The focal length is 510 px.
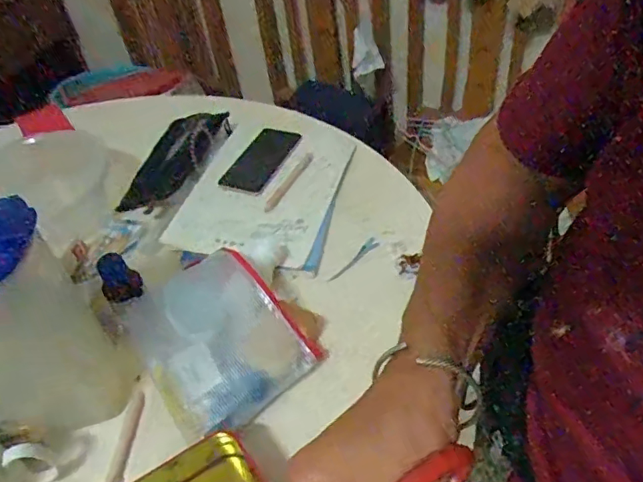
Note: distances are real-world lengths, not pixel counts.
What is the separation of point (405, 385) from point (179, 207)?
1.839 feet

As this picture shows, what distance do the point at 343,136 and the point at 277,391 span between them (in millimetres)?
444

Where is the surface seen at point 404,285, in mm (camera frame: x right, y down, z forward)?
(104, 56, 638)

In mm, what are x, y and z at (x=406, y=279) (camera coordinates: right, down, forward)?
(106, 48, 644)

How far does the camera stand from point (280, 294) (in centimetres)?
61.5

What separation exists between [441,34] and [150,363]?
41.9 cm

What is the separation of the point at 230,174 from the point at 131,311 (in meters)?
0.298

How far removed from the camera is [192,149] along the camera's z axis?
0.796 meters

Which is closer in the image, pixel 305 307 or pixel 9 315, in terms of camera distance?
pixel 9 315

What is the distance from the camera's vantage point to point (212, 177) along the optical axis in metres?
0.786

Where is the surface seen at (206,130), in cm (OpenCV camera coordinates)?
(-18.1, -17.6, 81.3)

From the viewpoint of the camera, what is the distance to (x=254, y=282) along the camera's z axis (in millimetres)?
564

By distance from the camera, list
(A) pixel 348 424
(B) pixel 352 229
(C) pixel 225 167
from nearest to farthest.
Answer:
(A) pixel 348 424, (B) pixel 352 229, (C) pixel 225 167

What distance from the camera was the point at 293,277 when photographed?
63.9 cm

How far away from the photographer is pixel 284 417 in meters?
0.532

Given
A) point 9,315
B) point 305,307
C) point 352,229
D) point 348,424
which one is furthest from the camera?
point 352,229

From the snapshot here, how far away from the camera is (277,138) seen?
84.7 cm

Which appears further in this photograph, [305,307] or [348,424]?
[305,307]

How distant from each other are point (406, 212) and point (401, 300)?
137 millimetres

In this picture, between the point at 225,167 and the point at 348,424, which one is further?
the point at 225,167

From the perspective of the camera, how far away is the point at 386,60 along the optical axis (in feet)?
1.078

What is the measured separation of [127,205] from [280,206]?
0.236m

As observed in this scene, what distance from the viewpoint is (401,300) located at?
0.630m
